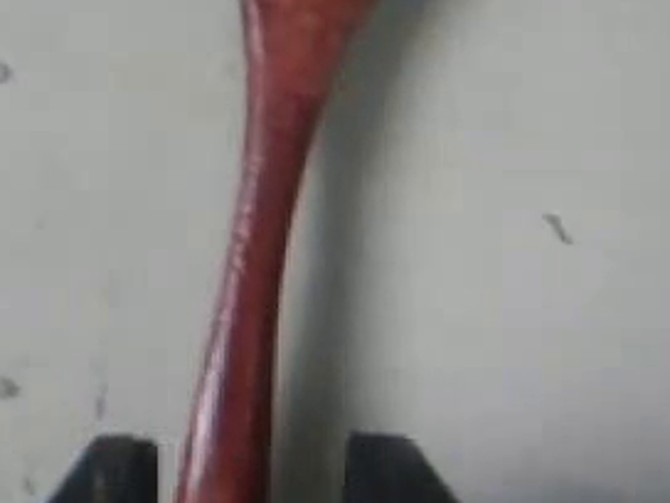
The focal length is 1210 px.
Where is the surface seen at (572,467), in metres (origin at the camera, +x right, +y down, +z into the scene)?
(0.031, 0.028, 0.162)

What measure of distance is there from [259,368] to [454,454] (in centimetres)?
3.0

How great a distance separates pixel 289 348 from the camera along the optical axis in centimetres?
16.1

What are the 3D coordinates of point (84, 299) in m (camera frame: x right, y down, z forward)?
(-0.033, 0.006, 0.160)

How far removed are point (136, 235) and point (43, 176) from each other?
1.5 cm

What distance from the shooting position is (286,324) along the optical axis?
0.530 ft

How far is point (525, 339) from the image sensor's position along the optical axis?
16.3 cm

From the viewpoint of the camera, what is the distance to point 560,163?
165 mm

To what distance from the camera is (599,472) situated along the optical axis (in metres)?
0.16

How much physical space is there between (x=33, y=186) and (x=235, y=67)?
0.03 meters

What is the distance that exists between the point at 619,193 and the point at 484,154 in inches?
0.73

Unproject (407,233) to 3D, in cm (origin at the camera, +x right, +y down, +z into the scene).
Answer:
(1.0, -0.3, 16.3)

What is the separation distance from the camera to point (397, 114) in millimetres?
164

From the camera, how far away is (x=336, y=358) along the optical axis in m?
0.16

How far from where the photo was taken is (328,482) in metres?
0.16

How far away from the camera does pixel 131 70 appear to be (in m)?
0.16

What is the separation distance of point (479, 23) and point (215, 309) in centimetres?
5.3
